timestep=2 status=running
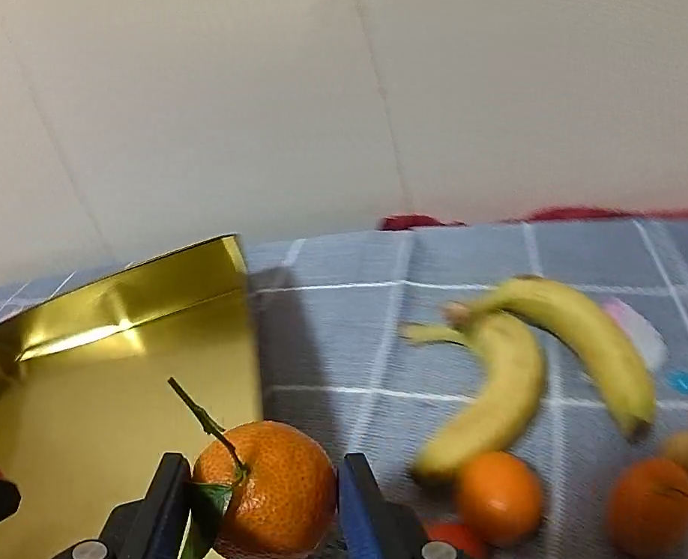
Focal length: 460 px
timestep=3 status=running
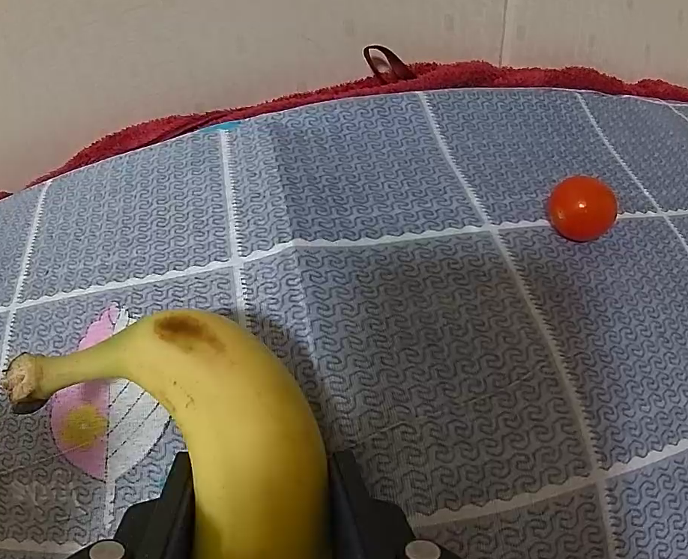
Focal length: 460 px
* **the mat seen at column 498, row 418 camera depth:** 0.128m.
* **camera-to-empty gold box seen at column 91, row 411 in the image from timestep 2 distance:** 0.281m.
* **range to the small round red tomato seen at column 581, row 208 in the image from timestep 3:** 0.161m.
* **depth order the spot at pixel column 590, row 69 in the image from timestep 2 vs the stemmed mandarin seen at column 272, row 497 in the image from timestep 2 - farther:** The spot at pixel column 590, row 69 in the image from timestep 2.
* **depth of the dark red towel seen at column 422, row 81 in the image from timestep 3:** 0.243m.
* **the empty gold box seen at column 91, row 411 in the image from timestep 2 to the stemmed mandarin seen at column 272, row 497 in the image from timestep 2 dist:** 0.246m.
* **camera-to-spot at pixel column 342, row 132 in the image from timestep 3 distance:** 0.215m.
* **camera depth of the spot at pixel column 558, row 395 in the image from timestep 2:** 0.221m.
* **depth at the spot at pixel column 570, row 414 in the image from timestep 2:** 0.209m.
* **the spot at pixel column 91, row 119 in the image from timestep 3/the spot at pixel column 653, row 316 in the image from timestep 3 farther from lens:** The spot at pixel column 91, row 119 in the image from timestep 3.
